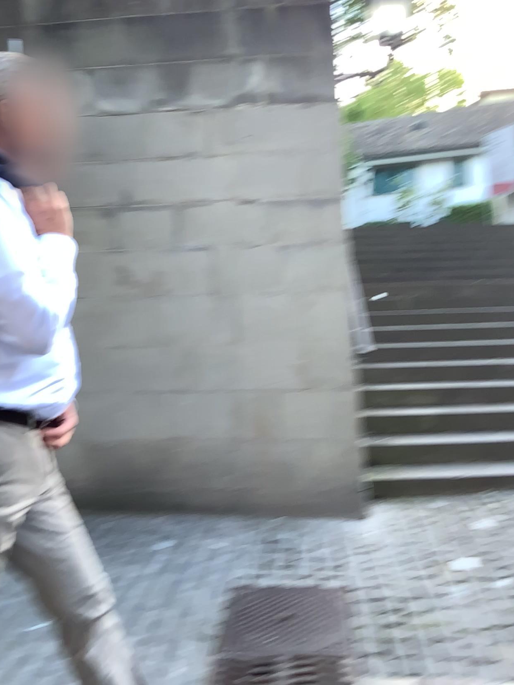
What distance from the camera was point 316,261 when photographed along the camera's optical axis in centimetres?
391

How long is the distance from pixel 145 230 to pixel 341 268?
3.98 ft

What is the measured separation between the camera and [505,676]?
7.64 feet

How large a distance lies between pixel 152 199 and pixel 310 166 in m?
0.99

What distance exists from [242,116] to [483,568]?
2.81 meters

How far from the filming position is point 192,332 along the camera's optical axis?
400 centimetres

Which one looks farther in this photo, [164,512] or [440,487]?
[440,487]

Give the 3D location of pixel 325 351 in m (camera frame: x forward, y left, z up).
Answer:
(3.92, -0.41, -0.05)

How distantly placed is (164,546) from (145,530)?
9.7 inches

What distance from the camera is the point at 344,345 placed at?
3.91m

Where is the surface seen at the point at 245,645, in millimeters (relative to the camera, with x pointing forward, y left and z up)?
(2529, 45, -1141)

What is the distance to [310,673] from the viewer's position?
2.34 meters

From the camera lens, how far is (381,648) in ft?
8.15

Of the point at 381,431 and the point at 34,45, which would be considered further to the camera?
the point at 381,431

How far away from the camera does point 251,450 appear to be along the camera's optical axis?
3969 millimetres

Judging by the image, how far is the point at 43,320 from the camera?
1.33 meters

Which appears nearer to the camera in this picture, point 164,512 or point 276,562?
point 276,562

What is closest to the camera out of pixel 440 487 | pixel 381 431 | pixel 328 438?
pixel 328 438

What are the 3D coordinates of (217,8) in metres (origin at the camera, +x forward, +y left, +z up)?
(3.94, 0.24, 2.05)

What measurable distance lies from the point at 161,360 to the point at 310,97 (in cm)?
183

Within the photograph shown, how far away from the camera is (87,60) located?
158 inches

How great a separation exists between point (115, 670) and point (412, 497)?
2.87 metres

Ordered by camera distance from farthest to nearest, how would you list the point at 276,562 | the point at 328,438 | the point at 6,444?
the point at 328,438 → the point at 276,562 → the point at 6,444
